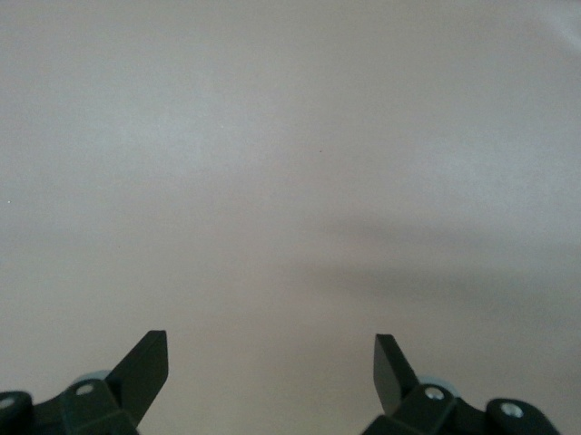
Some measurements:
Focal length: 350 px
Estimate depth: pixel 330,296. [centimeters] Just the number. 61.4
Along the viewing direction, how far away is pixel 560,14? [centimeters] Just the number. 56.1
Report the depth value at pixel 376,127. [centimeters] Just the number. 58.1
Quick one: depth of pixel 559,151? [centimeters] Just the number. 58.5
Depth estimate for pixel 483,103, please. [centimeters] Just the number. 57.7
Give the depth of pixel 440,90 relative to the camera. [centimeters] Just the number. 57.5
